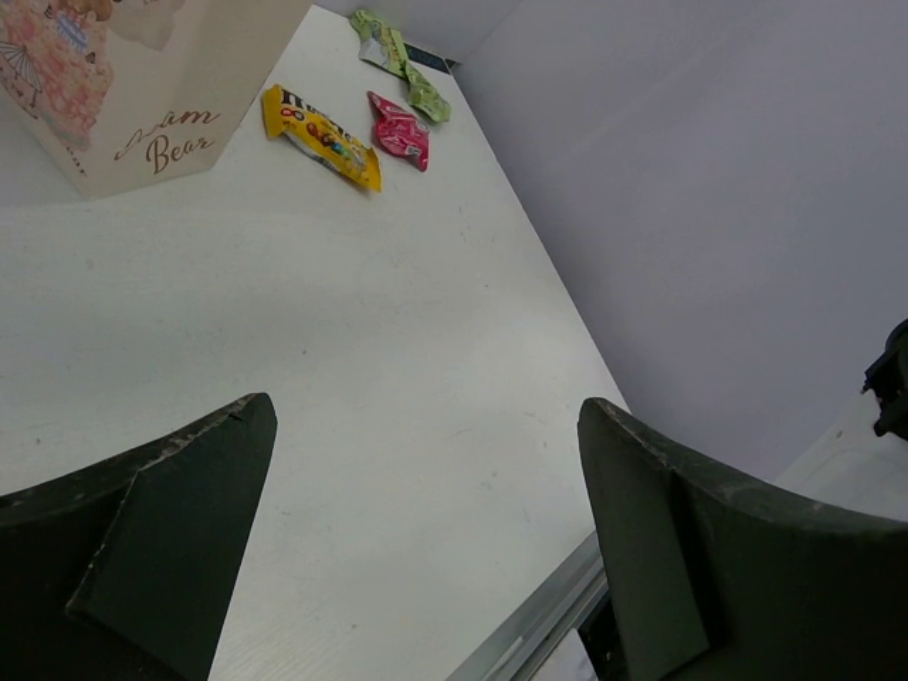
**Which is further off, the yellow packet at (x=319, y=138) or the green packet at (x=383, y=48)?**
The green packet

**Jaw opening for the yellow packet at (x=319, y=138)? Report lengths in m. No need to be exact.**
0.04 meters

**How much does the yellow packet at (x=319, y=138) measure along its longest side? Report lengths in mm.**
127 millimeters

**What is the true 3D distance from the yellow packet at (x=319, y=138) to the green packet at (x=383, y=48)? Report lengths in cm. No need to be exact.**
27 centimeters

